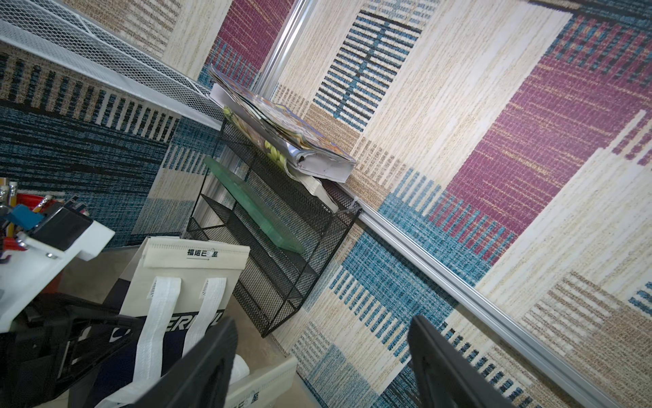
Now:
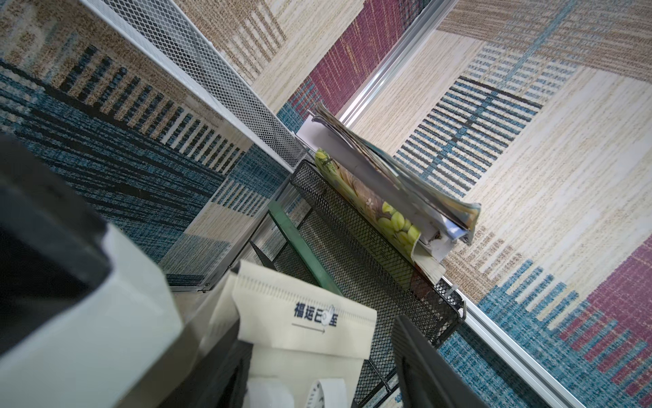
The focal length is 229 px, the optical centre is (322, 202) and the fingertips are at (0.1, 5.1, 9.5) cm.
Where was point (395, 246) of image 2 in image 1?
[288, 173]
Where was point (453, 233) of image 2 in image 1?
[292, 153]
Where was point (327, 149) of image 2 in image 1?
[230, 105]
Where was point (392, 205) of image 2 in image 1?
[269, 141]
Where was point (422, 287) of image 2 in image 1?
[317, 201]
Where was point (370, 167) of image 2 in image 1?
[248, 115]
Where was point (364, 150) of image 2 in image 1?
[240, 103]
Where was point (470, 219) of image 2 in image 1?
[298, 141]
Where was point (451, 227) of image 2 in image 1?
[291, 150]
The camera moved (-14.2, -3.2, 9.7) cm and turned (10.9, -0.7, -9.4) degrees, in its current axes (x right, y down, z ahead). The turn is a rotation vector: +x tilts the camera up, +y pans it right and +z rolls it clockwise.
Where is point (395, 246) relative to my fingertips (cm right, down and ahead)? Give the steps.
In image 1: (288, 173)
Lens distortion: small
Corrected for the turn = (288, 173) rotated by (-10.9, 0.7, 9.4) degrees = (293, 212)
Shift in x = 293 - 395 = -102 px
Pixels from centre = 293 - 322 = -29 px
Depth = (focal length * move right - pixels from centre * move ahead) / shift = (229 * (-14.2) - (-29) * 9.7) / (-102) = (-3251.8 - (-281.3)) / (-102) = -2970.5 / (-102) = 29.1 cm
Right of the camera ~ 9.3 cm
Down from the camera ~ 5.2 cm
From the fingertips = (right, down, depth) - fingertips = (9.3, 5.2, 29.1) - (0.1, 5.1, 9.5) = (9.2, 0.1, 19.6) cm
Would closing now pinch that exact spot? no
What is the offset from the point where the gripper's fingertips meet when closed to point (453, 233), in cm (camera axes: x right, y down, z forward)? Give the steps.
In image 1: (292, 153)
Lens distortion: small
Corrected for the turn = (292, 153) rotated by (-10.9, 0.7, 9.4) degrees = (300, 193)
Shift in x = 300 - 453 = -153 px
Pixels from centre = 300 - 322 = -22 px
Depth = (focal length * move right - pixels from centre * move ahead) / shift = (229 * (-14.2) - (-22) * 9.7) / (-153) = (-3251.8 - (-213.4)) / (-153) = -3038.4 / (-153) = 19.9 cm
Right of the camera ~ 11.4 cm
Down from the camera ~ 2.5 cm
From the fingertips = (right, down, depth) - fingertips = (11.4, 2.5, 19.9) - (0.1, 5.1, 9.5) = (11.3, -2.6, 10.4) cm
Would closing now pinch that exact spot? no
